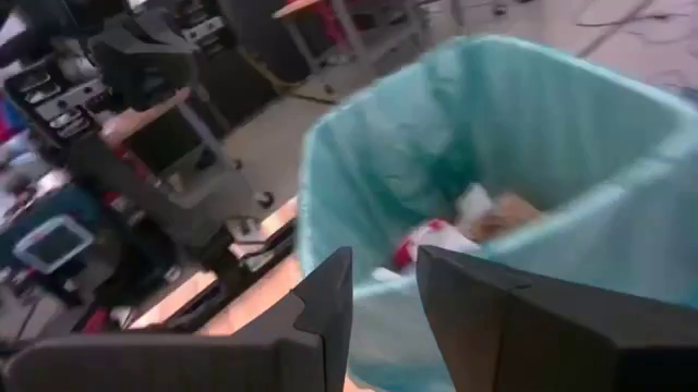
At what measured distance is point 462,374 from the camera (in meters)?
0.070

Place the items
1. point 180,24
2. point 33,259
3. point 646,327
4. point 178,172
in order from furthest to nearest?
1. point 178,172
2. point 33,259
3. point 180,24
4. point 646,327

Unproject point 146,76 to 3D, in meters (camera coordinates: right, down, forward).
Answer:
(-0.153, -0.092, 0.263)

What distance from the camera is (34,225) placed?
6.497 ft

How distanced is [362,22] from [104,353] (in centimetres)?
412.1

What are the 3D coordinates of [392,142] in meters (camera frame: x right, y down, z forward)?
(0.040, -0.054, 0.337)

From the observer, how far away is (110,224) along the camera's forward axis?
2285mm

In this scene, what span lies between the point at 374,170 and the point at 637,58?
7.839 ft

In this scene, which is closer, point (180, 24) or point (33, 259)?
point (180, 24)

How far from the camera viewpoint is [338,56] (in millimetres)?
4115

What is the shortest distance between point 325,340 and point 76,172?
630 millimetres

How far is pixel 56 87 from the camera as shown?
0.259 m

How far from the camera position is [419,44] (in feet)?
10.554

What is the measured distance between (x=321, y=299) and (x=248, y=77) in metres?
4.368

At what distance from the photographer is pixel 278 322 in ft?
0.209

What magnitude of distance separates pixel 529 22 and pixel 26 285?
4.195m

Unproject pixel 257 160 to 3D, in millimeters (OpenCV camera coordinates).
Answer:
(-904, -372, 3457)

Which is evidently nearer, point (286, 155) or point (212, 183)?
point (212, 183)

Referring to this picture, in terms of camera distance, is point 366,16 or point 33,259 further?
point 366,16

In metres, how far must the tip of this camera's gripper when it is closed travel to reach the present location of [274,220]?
0.744

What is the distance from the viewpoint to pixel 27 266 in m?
2.055

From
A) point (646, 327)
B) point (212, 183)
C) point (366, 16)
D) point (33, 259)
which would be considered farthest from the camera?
point (366, 16)

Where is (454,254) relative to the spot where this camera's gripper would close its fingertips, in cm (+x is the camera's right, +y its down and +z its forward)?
(1.5, -0.5, -2.1)

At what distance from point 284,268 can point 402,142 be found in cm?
42.2

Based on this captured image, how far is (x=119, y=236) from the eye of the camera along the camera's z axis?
2333 millimetres

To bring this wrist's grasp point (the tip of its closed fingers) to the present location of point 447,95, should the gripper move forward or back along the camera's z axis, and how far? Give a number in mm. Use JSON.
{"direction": "forward", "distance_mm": 210}

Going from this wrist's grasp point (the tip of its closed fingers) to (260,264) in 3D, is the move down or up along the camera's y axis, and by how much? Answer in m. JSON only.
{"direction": "down", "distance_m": 0.108}
